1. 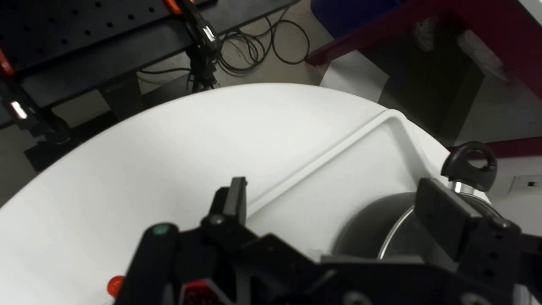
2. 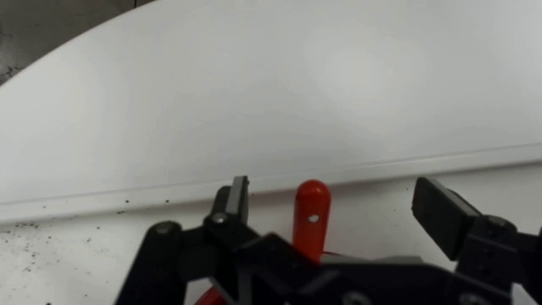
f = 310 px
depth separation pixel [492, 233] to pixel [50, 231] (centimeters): 11.3
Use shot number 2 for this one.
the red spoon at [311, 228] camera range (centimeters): 18.9
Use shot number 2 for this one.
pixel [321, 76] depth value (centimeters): 24.4
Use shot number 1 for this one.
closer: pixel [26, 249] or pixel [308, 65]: pixel [26, 249]
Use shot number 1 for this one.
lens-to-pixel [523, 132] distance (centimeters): 110.3
